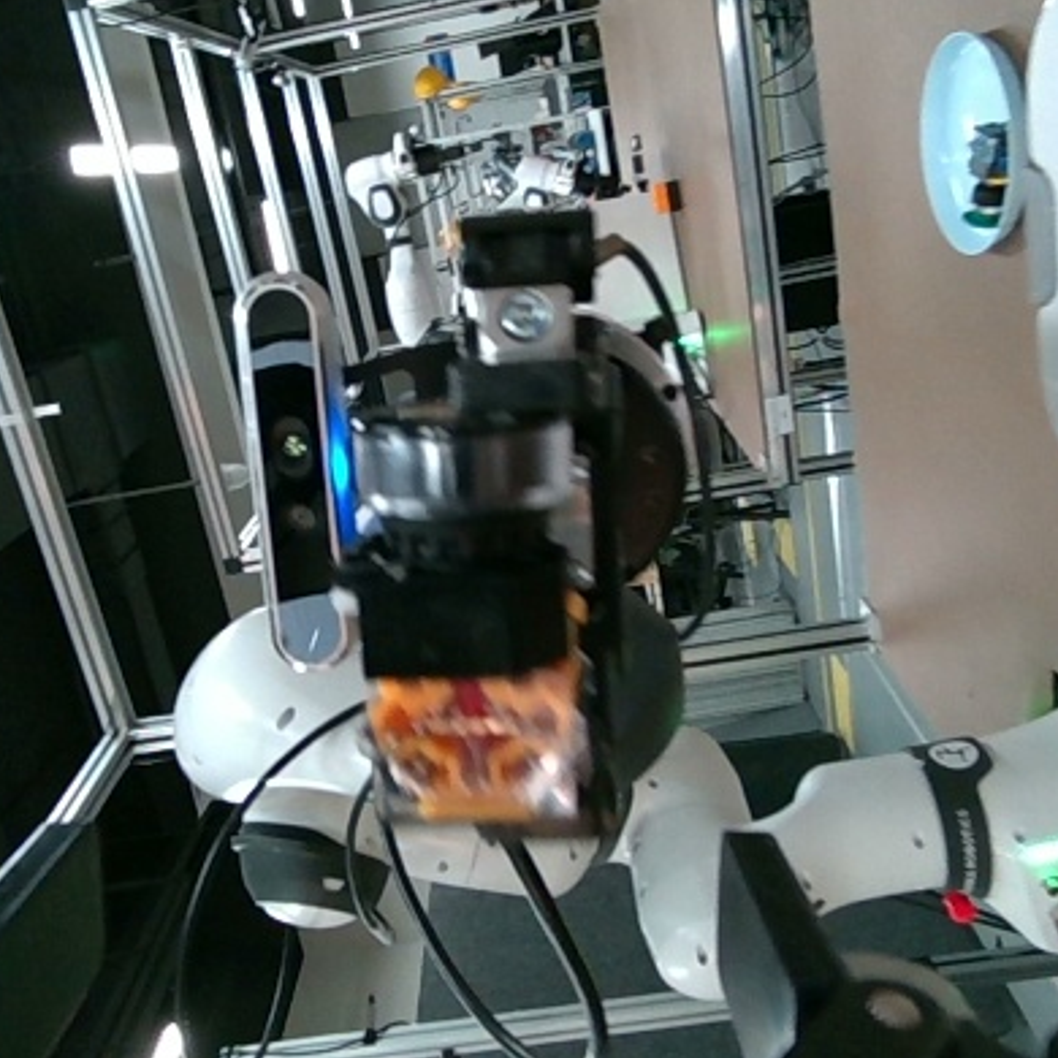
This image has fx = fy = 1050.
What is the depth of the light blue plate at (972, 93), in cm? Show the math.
Actual size: about 18.2 cm
Edge pixels: (972, 33), (972, 253)
Size in pixels = 253 - 33 = 220 px
Depth = focal length * actual size / size in pixels = 1050 * 18.2 / 220 = 86.9 cm
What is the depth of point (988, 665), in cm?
111.2
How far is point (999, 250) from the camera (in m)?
0.913
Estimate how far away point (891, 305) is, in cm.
123.7
